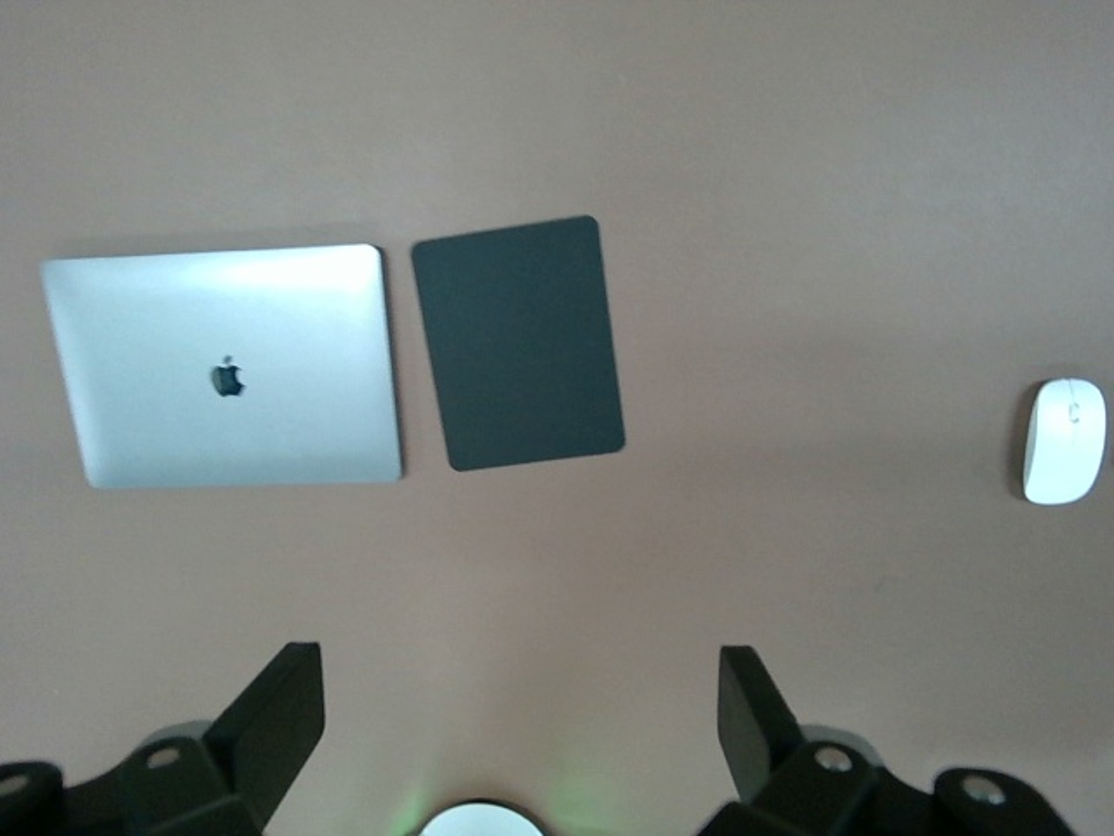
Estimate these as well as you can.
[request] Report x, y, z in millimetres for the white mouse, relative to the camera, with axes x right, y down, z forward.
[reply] 431, 17, 572
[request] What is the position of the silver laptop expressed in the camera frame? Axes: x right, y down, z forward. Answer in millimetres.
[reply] -310, -53, 605
